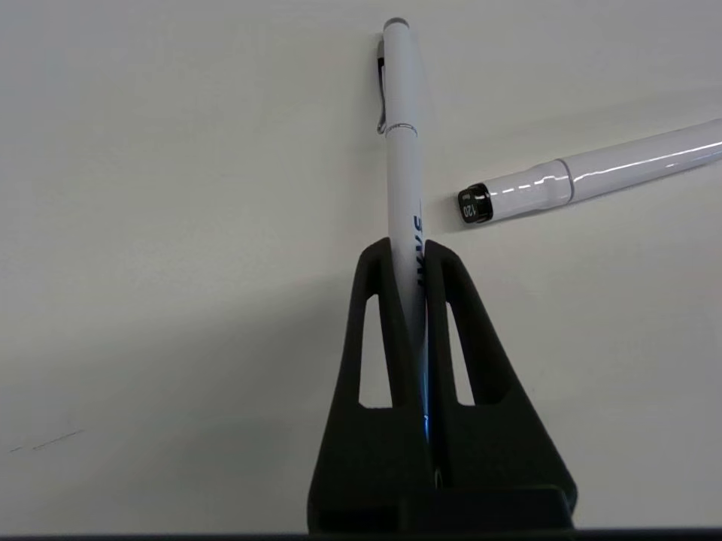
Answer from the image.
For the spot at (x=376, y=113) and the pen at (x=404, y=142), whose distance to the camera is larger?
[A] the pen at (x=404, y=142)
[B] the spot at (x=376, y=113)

B

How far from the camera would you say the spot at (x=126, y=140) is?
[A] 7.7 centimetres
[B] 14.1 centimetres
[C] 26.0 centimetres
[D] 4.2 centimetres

B

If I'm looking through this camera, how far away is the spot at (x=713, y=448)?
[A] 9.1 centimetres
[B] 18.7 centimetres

B

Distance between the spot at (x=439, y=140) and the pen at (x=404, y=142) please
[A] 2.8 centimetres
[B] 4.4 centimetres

B

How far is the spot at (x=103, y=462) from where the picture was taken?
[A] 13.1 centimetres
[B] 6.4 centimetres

A

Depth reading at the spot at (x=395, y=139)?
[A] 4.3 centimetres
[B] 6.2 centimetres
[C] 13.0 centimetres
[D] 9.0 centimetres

C

